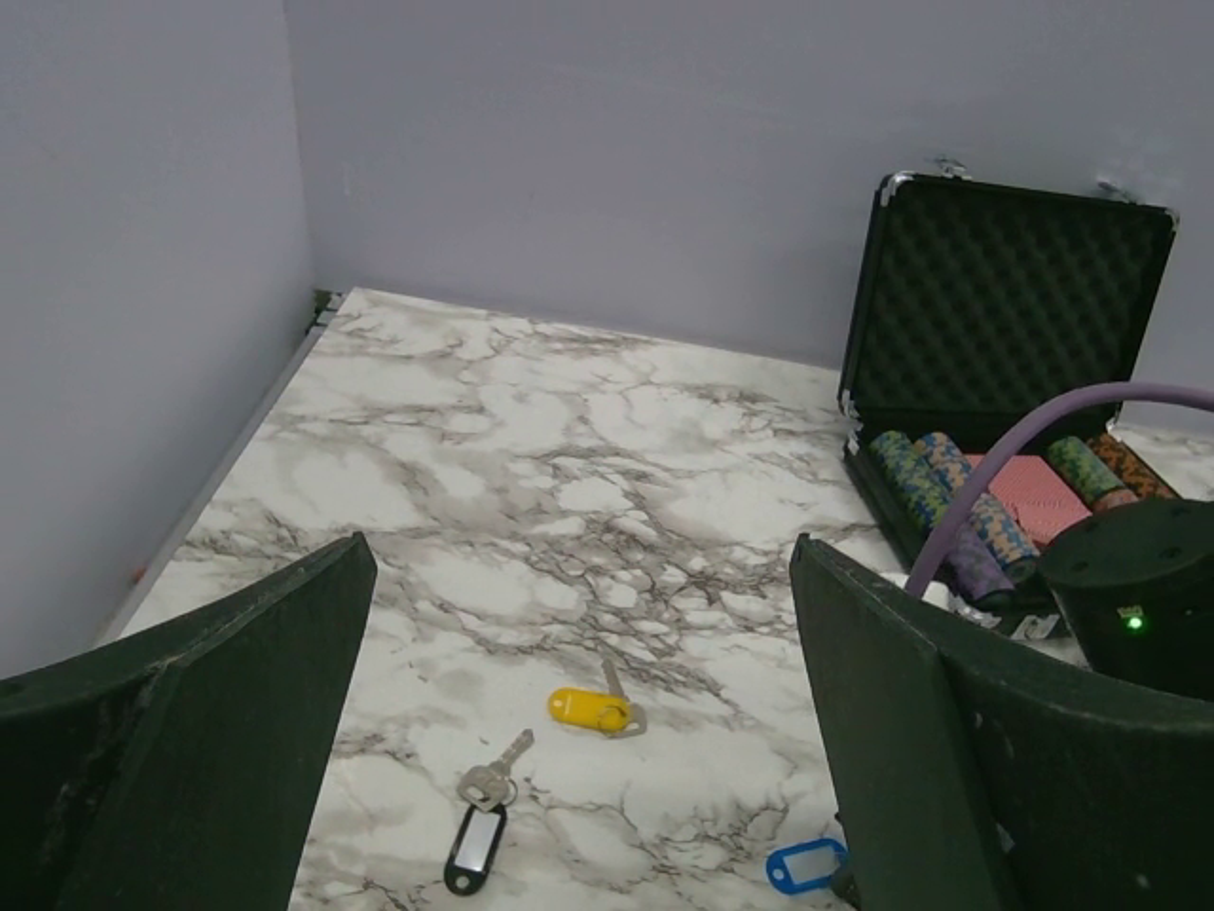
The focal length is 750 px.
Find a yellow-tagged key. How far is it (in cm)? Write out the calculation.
Location: (604, 712)
Edge pixels: (551, 700), (630, 719)
Span in the image = √((630 - 551)² + (719 - 700)²) = 81 px
Physical span ≈ 4.8 cm
Distance from the camera = focal length × physical span / span in the image = 750 × 4.8 / 81 = 44.4 cm
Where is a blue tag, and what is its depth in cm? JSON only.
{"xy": [782, 877], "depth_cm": 38.7}
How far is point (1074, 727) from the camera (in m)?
0.060
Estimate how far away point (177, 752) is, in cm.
8.3
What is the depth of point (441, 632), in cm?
46.6
